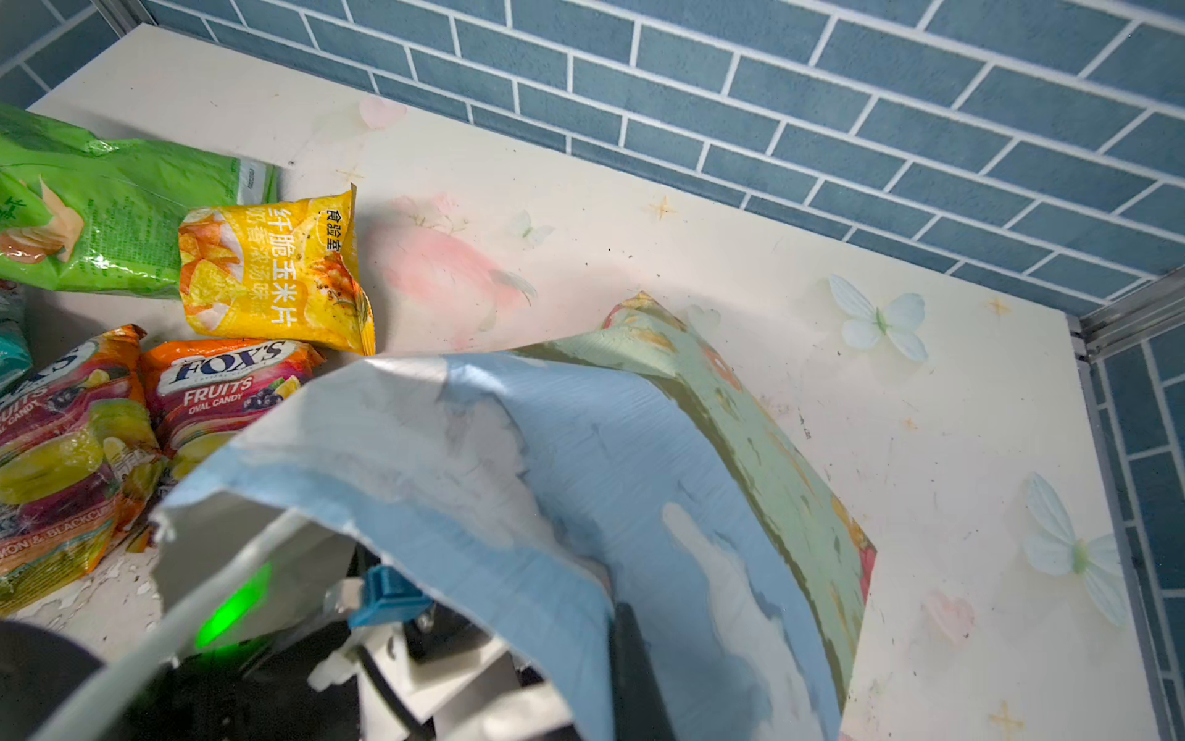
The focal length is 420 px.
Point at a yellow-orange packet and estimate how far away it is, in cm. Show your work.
Location: (269, 260)
Endpoints: (263, 205), (280, 338)
Size in the image = √((280 − 263)² + (338 − 205)²) = 134 px
Actual size ≈ 9.5 cm
Depth = focal length × actual size / size in the image = 420 × 9.5 / 134 = 29.8 cm
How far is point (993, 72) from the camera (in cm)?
32.0
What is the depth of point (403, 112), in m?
0.461
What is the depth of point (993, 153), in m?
0.365
